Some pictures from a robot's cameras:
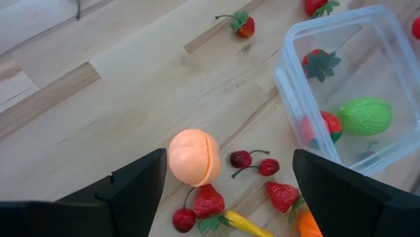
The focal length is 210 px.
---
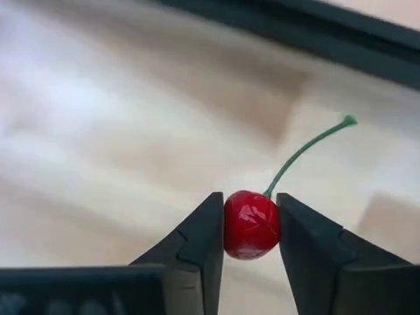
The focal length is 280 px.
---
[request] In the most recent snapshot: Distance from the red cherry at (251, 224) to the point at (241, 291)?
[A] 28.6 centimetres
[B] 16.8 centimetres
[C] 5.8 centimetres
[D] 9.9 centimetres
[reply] D
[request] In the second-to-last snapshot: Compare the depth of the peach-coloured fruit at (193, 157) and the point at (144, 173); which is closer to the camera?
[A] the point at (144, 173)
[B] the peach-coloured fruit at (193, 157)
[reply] A
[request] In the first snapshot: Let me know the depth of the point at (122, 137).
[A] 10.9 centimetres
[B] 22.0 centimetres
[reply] B
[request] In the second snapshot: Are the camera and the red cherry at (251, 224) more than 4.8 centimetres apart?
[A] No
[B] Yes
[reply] B
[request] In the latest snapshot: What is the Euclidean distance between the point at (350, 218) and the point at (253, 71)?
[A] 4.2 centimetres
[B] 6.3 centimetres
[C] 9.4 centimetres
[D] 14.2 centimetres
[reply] C
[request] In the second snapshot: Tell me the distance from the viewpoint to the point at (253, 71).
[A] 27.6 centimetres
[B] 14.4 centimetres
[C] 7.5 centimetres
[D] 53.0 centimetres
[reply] B
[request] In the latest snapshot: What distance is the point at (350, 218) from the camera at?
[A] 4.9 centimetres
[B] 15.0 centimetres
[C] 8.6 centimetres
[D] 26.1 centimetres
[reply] B
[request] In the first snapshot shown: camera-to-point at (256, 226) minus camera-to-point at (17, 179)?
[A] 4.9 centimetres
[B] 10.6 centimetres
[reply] A
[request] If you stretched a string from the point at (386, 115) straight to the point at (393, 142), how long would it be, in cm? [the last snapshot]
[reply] 1.5 centimetres
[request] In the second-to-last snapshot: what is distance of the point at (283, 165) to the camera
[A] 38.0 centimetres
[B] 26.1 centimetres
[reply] B
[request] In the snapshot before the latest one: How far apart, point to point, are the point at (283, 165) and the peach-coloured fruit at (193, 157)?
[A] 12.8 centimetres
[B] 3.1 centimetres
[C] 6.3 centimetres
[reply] A
